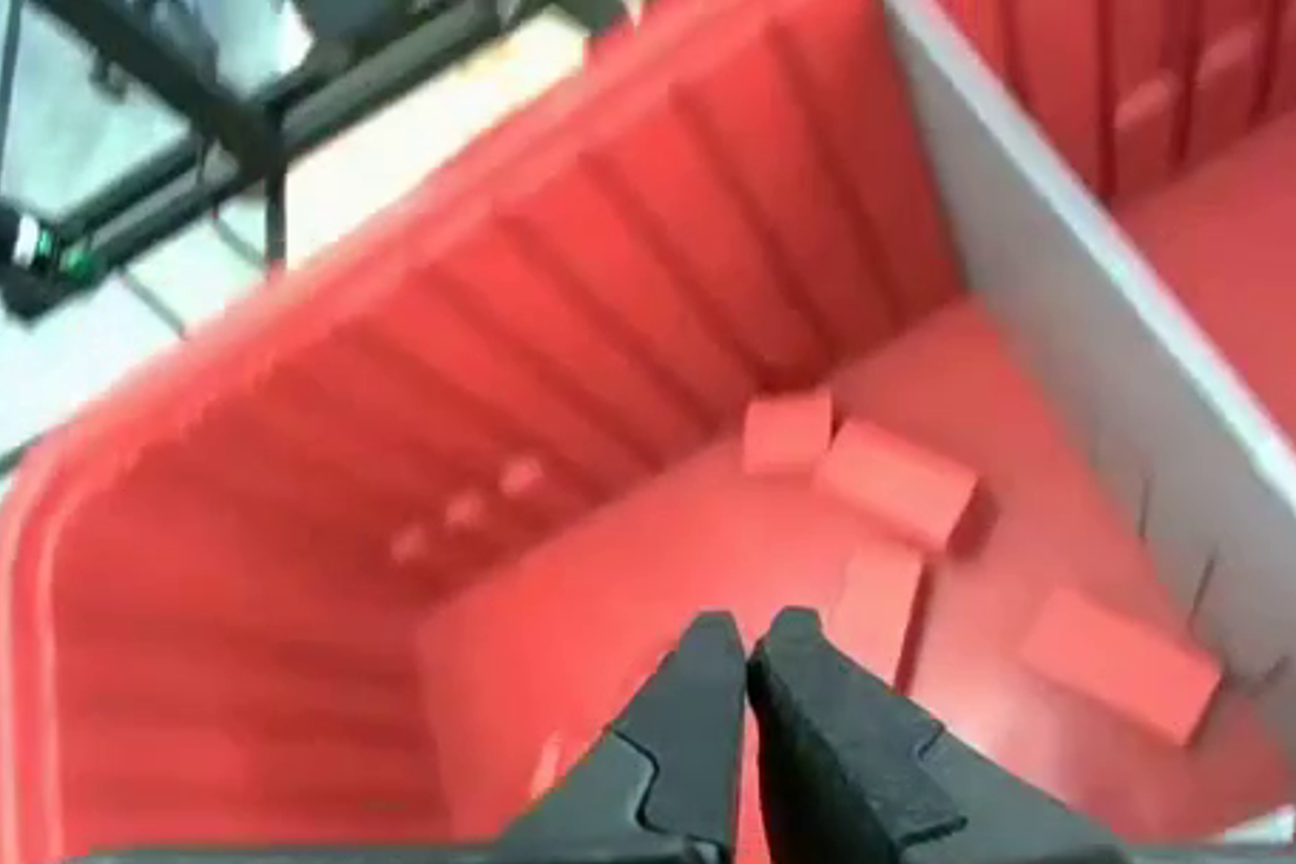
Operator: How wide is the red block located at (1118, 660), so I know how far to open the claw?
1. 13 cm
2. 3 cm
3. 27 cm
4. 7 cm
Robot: 2.
